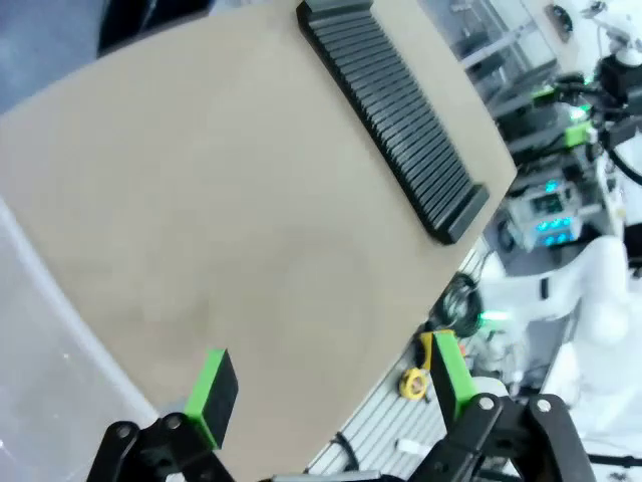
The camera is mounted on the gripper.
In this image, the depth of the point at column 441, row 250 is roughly 64.1 cm.
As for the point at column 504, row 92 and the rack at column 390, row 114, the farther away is the point at column 504, row 92.
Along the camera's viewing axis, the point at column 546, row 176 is 212.8 cm out.
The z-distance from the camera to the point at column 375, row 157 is 58.2 cm.
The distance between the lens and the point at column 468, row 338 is 82.6 cm.
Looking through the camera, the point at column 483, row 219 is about 72.8 cm away.
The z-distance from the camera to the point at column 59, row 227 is 32.4 cm.
